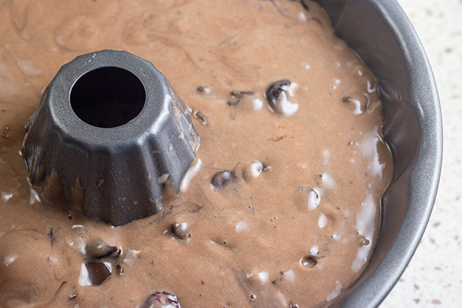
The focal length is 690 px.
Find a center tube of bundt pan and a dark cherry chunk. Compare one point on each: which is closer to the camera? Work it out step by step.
Center tube of bundt pan: pixel (109, 138), depth: about 23.7 cm
Dark cherry chunk: pixel (276, 94), depth: about 27.7 cm
Compare the depths: 23.7 < 27.7
Closer: center tube of bundt pan
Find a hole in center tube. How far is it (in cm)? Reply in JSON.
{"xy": [107, 97], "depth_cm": 26.9}
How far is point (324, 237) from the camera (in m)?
0.257
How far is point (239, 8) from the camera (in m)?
0.305
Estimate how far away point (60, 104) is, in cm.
24.2
